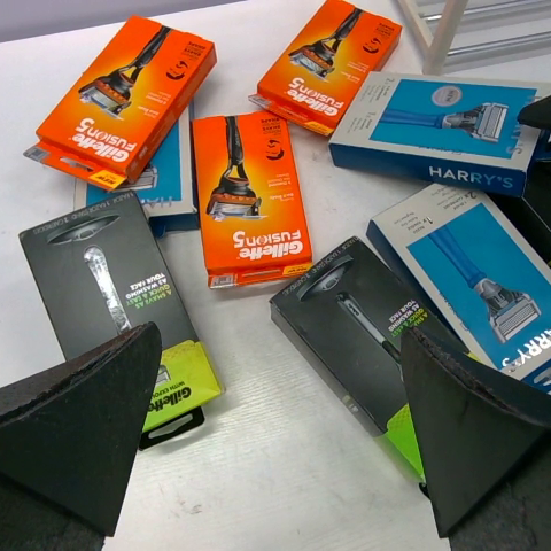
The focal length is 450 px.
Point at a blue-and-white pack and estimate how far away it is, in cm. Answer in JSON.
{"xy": [451, 131], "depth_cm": 41.8}
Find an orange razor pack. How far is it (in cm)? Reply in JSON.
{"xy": [347, 43], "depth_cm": 51.4}
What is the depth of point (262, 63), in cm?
53.4
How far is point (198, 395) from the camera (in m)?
0.341
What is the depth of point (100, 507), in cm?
10.4
